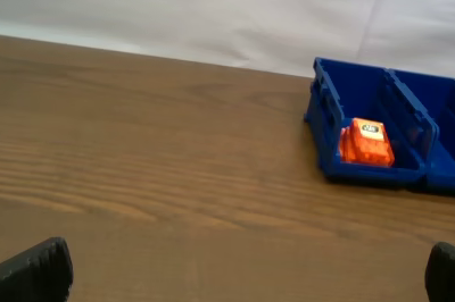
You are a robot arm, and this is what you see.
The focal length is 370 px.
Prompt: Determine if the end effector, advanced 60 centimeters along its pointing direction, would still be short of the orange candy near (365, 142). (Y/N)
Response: N

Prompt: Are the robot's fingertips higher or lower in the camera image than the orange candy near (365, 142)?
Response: lower

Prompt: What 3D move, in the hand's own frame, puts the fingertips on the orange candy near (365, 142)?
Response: right by 11.4 centimeters, down by 11.3 centimeters, forward by 27.9 centimeters

